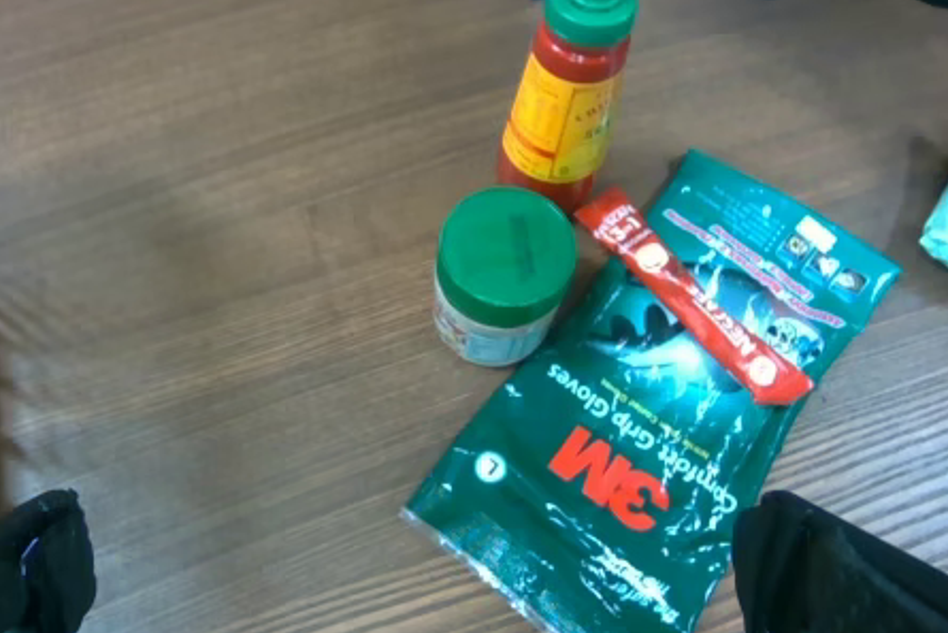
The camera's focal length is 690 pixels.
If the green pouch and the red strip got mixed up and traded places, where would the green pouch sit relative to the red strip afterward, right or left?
right
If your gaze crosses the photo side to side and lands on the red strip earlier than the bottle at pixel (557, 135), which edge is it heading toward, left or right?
left
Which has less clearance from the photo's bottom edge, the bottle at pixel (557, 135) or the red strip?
the red strip
